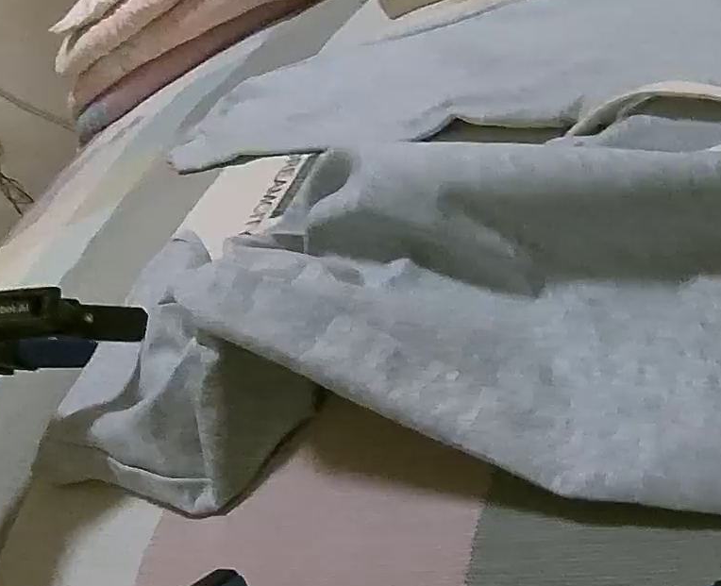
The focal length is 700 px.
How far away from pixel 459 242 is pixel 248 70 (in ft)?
2.564

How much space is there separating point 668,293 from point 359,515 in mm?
132

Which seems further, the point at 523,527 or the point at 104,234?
the point at 104,234

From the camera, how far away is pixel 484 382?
0.219 meters

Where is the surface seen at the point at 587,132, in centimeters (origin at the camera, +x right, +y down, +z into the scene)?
(9.4, -7.1, 28.5)

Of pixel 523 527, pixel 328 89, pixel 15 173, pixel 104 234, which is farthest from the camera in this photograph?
pixel 15 173

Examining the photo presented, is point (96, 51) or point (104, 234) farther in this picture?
point (96, 51)

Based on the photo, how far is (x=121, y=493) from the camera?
0.351 meters

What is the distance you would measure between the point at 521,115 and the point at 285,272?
0.586 ft

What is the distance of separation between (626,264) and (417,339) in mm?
75

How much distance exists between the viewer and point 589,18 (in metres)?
0.440

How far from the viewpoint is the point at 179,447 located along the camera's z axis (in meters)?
0.296

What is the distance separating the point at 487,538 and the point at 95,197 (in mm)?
883

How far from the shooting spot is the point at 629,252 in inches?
8.77

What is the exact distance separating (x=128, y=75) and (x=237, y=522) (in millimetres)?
1335

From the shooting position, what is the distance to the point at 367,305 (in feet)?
0.805

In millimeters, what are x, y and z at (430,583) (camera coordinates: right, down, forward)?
(20, 89, 203)

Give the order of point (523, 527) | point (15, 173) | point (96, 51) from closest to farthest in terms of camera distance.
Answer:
point (523, 527), point (96, 51), point (15, 173)

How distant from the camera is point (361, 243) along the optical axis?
291 millimetres

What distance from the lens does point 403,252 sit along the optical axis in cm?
27.8

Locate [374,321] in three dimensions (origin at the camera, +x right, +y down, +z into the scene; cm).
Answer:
(0.5, 1.0, 24.1)

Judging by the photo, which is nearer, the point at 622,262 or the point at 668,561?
the point at 668,561

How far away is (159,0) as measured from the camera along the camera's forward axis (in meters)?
1.200
